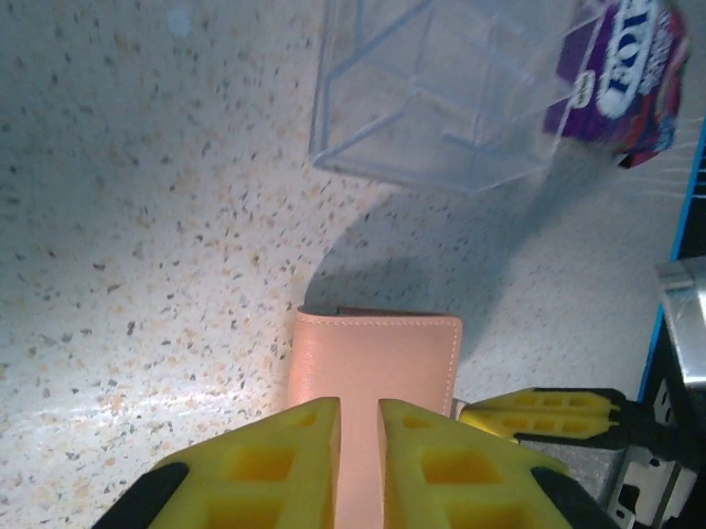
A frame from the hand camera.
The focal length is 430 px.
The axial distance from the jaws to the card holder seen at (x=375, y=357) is 7 centimeters.
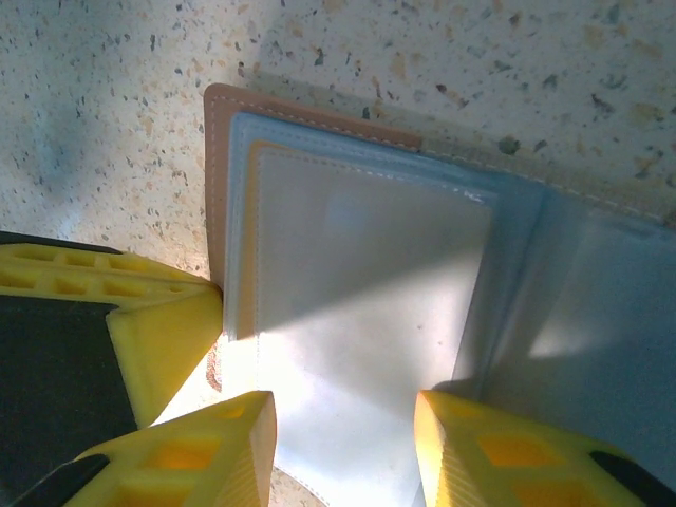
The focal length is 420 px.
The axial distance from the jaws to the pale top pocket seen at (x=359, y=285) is 1 centimeter.
